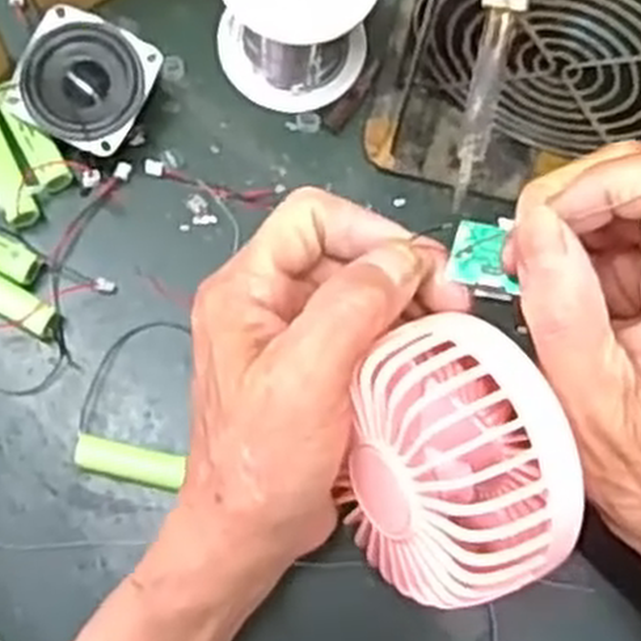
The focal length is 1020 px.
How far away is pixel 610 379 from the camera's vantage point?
0.955ft

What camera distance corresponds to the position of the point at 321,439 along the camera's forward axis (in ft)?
0.976

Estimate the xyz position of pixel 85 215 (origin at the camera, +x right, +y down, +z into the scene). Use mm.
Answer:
(-102, -45, 447)

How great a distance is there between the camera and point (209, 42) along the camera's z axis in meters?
0.467

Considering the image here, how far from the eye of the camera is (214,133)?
459mm

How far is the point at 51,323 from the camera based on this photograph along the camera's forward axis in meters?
0.427

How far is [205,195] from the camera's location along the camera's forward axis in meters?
0.446

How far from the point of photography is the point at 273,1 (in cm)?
41.0

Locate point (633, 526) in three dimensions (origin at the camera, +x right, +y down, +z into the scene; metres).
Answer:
(0.094, 0.062, 0.306)

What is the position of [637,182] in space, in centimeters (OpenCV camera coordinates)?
(8.5, -3.6, 27.9)

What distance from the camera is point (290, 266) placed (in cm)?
32.1

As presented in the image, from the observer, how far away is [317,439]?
297 millimetres
